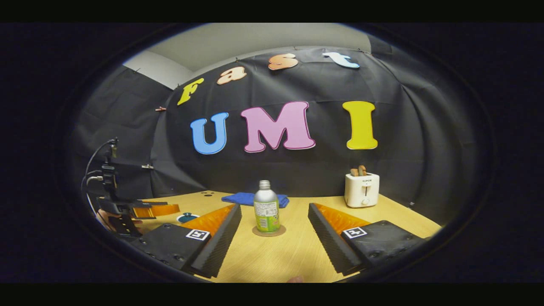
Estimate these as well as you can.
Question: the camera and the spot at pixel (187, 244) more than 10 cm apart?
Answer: no

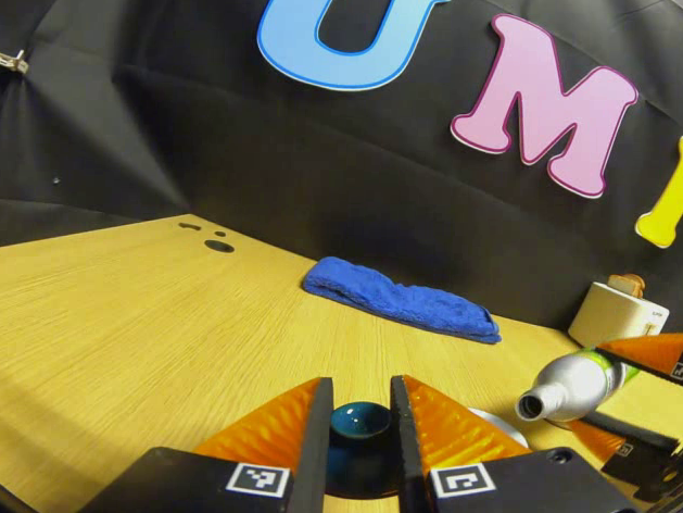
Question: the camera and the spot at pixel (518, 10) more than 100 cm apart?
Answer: no

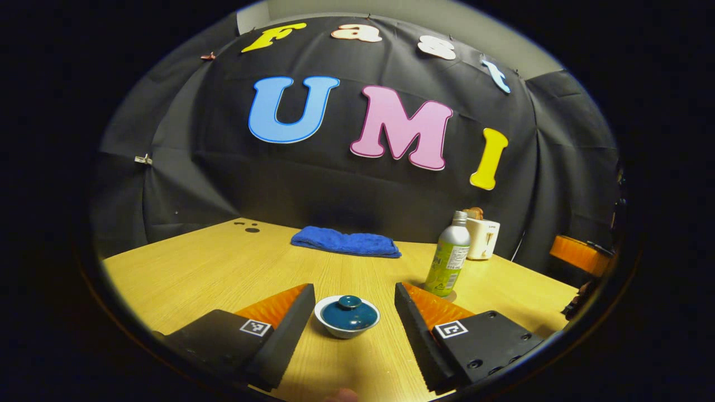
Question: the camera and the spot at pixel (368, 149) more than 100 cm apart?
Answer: no

